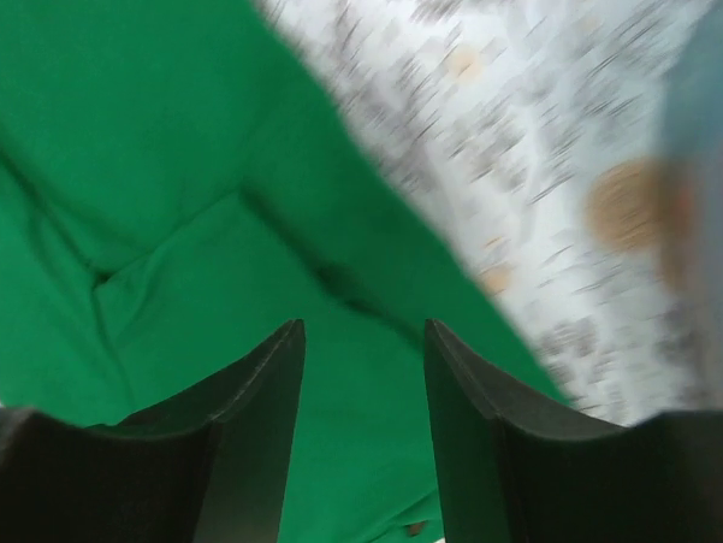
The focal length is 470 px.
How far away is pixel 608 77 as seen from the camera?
185 mm

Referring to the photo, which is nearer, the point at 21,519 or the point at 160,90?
the point at 21,519

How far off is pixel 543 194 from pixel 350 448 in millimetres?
152

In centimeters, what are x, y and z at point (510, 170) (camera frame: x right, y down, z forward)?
(6.3, -4.2, 19.7)

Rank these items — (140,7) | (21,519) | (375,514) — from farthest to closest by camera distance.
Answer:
(375,514)
(140,7)
(21,519)

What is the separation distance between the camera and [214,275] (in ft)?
0.684

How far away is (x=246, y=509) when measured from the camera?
8.2 cm

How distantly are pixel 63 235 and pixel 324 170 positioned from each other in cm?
11.8

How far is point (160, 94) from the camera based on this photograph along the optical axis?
0.604 ft

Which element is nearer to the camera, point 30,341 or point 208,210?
point 208,210

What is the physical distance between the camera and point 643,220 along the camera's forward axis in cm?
20.3

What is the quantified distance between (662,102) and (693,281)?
0.262 feet

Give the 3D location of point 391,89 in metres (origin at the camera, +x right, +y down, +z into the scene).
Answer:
(0.012, -0.072, 0.187)

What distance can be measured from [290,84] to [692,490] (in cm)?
18.1

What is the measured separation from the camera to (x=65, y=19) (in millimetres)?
175

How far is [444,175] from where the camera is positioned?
198 mm

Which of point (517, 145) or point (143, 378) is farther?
point (143, 378)

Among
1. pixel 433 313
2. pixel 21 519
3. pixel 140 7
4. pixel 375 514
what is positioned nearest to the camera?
pixel 21 519

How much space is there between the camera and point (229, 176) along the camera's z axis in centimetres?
19.5

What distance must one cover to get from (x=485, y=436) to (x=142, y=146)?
7.00 inches

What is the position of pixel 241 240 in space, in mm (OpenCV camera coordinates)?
(-51, -13, 203)

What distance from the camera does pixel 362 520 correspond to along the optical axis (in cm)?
25.1

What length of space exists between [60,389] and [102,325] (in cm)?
4.5
